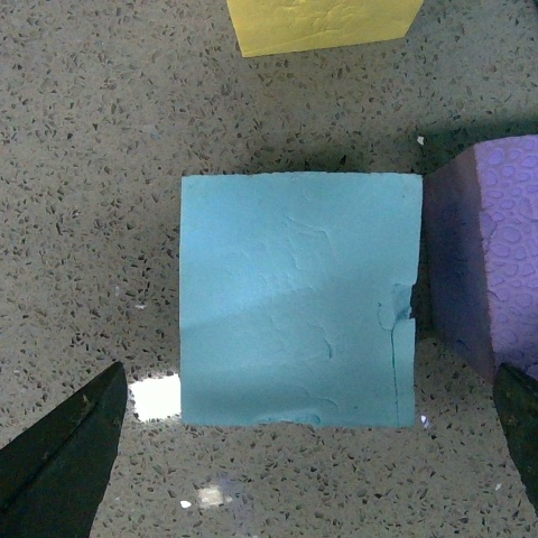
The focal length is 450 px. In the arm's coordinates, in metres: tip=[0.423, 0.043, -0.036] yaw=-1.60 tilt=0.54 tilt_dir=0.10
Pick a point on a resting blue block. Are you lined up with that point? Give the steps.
Resting blue block: pixel (298, 262)
Where the gripper would land: (300, 373)
Gap right in the image ≈ -0.001 m
Gap up in the image ≈ 0.025 m
Image right, in the arm's axes = (cos(yaw), sin(yaw)) = (cos(-1.60), sin(-1.60)) = (-0.029, -1.000)
Image up, in the arm's axes = (-sin(yaw), cos(yaw)) = (1.000, -0.029)
Move = gap right · image right + gap up · image up = -0.001 · (-0.029, -1.000) + 0.025 · (1.000, -0.029) = (0.025, 0.000) m
Target = tip + move = (0.423, 0.043) + (0.025, 0.000) = (0.448, 0.043) m
Length of the move = √(0.025² + 0.000²) = 0.025 m
Lined up (within 0.02 m)? 0.025 ≥ 0.02, so no
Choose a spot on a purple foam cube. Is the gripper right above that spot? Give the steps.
Purple foam cube: pixel (525, 219)
Where the gripper would land: (300, 373)
Gap right in the image ≈ 0.047 m
Gap up in the image ≈ 0.035 m
Image right, in the arm's axes = (cos(yaw), sin(yaw)) = (cos(-1.60), sin(-1.60)) = (-0.029, -1.000)
Image up, in the arm's axes = (-sin(yaw), cos(yaw)) = (1.000, -0.029)
Move = gap right · image right + gap up · image up = 0.047 · (-0.029, -1.000) + 0.035 · (1.000, -0.029) = (0.034, -0.048) m
Target = tip + move = (0.423, 0.043) + (0.034, -0.048) = (0.457, -0.005) m
Length of the move = √(0.034² + (-0.048)²) = 0.059 m
Lined up (within 0.02 m)? 0.059 ≥ 0.02, so no
